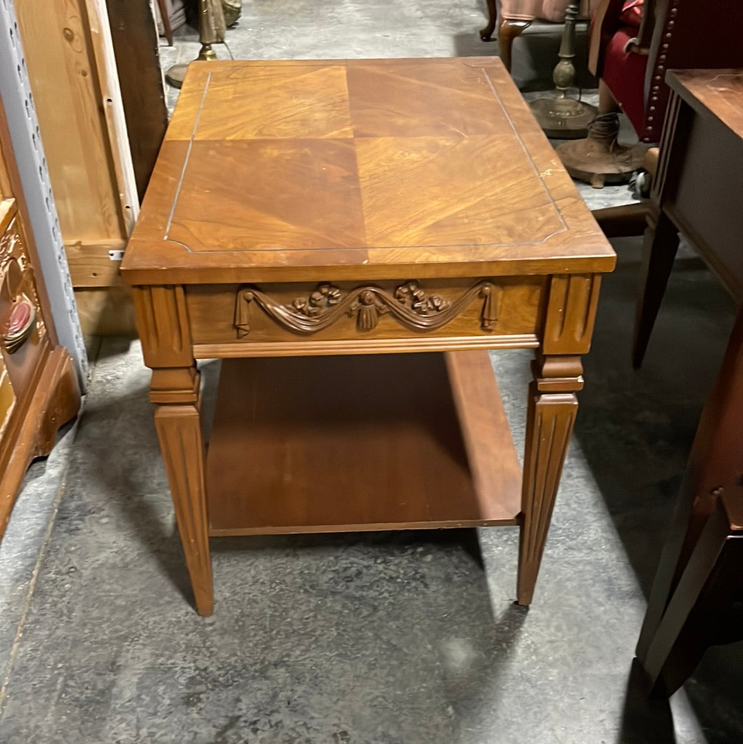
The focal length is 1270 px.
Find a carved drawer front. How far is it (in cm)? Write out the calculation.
Position in the image: (364, 310)
Endpoints: (189, 315), (537, 306)
Apparent size = √((537 - 189)² + (315 - 306)²) = 348 px
Actual size ≈ 42.3 cm
Depth = focal length · actual size / apparent size = 1270 · 42.3 / 348 = 154.4 cm
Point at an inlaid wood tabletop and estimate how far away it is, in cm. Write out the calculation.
Position in the image: (356, 176)
Endpoints: (155, 176), (572, 184)
Apparent size = √((572 - 155)² + (184 - 176)²) = 417 px
Actual size ≈ 54.7 cm
Depth = focal length · actual size / apparent size = 1270 · 54.7 / 417 = 166.6 cm
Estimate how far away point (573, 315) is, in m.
1.552
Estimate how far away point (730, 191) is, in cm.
190.0
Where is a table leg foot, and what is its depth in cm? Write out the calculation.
Position in the image: (543, 467)
Endpoints: (521, 603), (569, 360)
Apparent size = √((569 - 521)² + (603 - 360)²) = 248 px
Actual size ≈ 32.7 cm
Depth = focal length · actual size / apparent size = 1270 · 32.7 / 248 = 167.5 cm
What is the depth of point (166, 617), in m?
1.831
